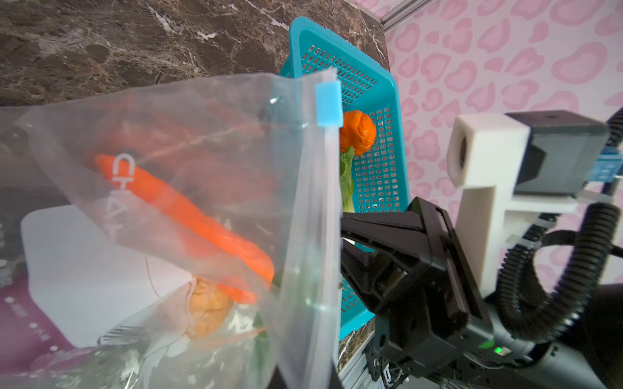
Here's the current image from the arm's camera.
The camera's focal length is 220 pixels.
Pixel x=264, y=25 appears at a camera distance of 348 mm.
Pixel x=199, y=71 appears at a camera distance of 273 mm.
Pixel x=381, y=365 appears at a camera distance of 461 mm.
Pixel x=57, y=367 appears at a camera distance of 158 mm.
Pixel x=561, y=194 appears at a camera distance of 96 mm.
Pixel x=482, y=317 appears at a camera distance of 106 mm.
